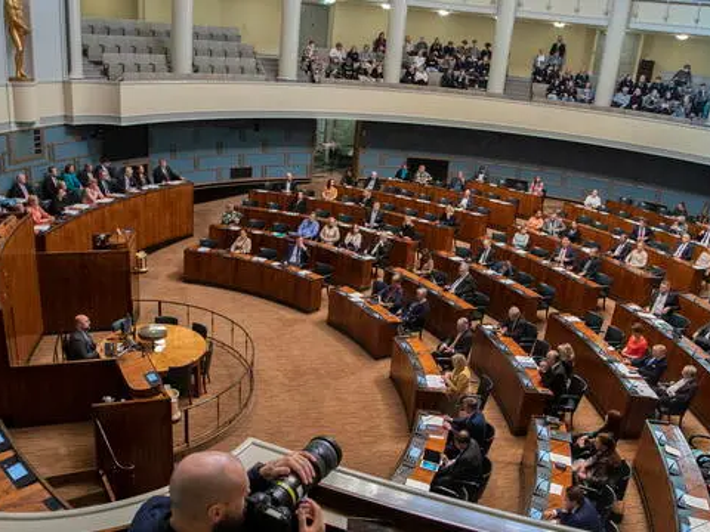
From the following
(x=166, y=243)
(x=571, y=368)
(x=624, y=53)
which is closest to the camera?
(x=571, y=368)

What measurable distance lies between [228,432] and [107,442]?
2054 millimetres

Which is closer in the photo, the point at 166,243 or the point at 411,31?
the point at 166,243

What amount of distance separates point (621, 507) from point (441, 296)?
532 cm

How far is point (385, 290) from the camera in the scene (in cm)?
1218

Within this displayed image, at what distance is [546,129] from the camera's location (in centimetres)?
2118

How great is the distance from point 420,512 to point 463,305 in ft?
30.2

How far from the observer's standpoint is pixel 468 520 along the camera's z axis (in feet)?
8.55

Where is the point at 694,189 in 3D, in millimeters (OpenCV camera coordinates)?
(10607, -2381, 20914)

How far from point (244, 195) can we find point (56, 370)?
14305mm

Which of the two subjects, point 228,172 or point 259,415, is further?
point 228,172

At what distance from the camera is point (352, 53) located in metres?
22.0

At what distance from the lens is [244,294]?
1369 cm

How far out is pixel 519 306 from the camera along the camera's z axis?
12.4 meters

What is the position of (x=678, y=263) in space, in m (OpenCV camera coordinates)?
(7.07, -0.05, 14.65)

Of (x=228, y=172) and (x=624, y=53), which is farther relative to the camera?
(x=624, y=53)

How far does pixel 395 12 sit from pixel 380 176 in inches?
221

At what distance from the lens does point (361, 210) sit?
16.9m

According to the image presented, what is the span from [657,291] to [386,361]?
5891mm

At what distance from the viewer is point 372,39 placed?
25730mm

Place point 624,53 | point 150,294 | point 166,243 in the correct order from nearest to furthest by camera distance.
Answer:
point 150,294
point 166,243
point 624,53

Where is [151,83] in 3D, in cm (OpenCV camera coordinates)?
(-500, -450, 1656)

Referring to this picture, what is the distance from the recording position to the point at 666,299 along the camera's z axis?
485 inches
